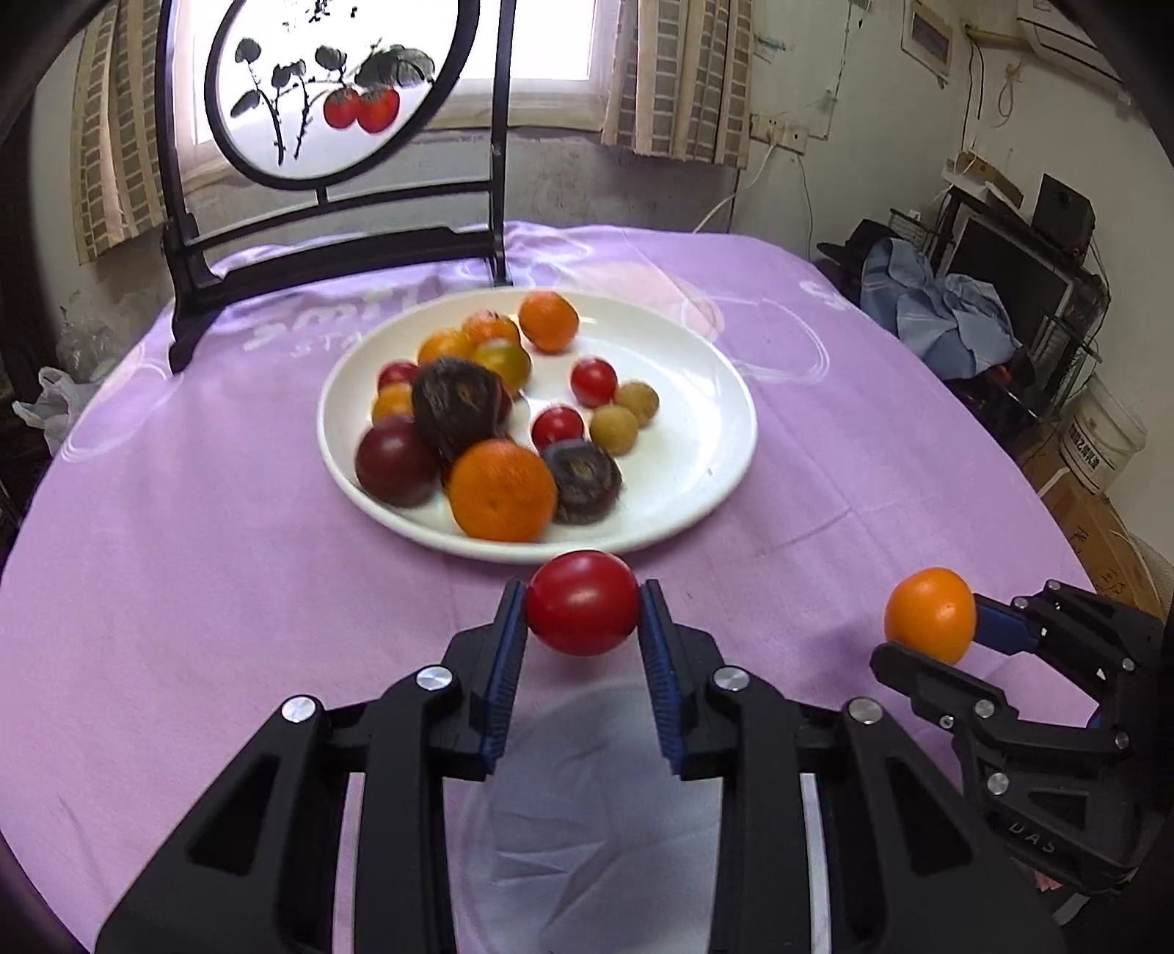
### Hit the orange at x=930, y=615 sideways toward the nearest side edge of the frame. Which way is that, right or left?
right

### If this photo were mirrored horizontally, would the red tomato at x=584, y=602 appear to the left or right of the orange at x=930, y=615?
right

